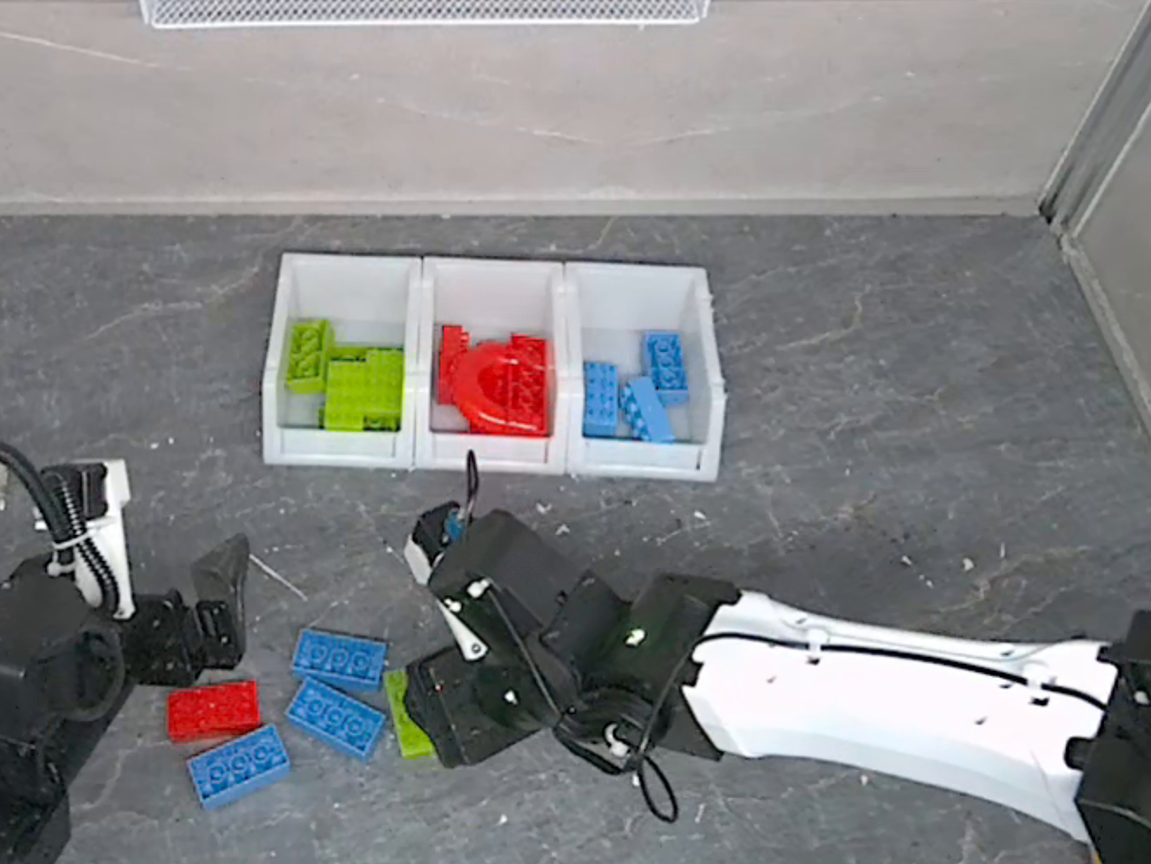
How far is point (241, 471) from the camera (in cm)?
104.5
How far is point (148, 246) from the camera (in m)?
1.207
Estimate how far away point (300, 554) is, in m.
0.997
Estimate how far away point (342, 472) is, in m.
1.043
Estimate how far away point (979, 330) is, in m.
1.150
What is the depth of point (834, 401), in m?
1.095
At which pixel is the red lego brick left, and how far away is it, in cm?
(195, 711), 89.3 cm
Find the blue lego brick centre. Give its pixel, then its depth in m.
(324, 713), 0.892 m
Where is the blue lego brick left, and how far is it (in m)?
(222, 776), 0.872 m
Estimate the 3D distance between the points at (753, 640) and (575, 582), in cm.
12.8
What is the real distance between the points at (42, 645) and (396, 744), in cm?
35.1
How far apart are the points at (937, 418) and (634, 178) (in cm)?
36.1
